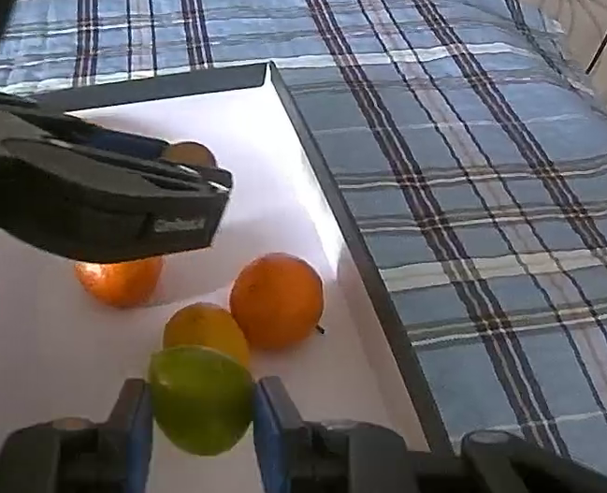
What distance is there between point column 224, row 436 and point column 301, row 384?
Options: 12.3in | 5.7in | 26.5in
5.7in
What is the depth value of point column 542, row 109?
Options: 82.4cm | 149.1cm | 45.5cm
45.5cm
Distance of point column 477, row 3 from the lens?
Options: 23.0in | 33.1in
23.0in
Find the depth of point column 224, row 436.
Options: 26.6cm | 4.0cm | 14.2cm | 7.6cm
14.2cm
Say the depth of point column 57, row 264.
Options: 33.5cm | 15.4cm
33.5cm
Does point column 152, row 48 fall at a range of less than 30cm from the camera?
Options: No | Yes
No
